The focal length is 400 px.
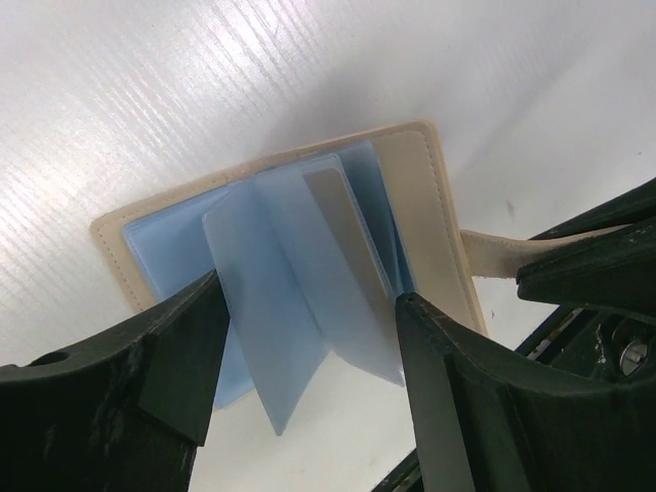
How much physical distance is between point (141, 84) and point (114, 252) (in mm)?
70

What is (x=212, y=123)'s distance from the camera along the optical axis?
0.171m

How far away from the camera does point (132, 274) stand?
0.172 metres

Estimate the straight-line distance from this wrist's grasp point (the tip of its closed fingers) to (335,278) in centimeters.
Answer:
1.4

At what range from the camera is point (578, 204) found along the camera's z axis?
255 millimetres

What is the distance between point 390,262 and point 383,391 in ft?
0.379

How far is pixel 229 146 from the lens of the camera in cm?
17.5

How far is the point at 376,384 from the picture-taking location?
231 millimetres

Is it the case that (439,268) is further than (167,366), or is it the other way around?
(439,268)

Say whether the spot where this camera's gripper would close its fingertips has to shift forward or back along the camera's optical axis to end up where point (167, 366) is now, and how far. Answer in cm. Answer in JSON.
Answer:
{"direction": "back", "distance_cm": 5.7}

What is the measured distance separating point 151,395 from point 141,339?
0.57 inches

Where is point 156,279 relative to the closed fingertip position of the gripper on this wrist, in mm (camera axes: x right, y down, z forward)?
(-70, -6, 25)

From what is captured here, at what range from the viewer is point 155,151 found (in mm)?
165

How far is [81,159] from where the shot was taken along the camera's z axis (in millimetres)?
157

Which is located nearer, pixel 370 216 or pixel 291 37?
pixel 370 216

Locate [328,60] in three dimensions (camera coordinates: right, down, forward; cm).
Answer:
(-0.1, -8.6, 18.2)

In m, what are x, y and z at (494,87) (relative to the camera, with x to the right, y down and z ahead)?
(0.089, -0.088, 0.215)

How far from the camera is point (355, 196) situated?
139 millimetres

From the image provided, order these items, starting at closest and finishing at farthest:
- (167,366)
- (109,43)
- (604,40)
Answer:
(167,366) < (109,43) < (604,40)

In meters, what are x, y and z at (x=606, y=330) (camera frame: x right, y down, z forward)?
(0.201, 0.058, 0.290)

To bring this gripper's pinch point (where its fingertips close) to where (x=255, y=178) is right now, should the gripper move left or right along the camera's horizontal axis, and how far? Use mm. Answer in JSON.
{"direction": "left", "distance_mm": 25}

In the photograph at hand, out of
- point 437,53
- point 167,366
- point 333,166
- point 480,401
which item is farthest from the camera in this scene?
point 437,53

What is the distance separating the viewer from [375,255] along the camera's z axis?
0.141 meters

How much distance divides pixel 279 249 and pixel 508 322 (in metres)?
0.169

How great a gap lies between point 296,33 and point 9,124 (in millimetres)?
118

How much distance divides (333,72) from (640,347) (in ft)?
0.991

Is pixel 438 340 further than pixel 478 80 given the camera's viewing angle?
No
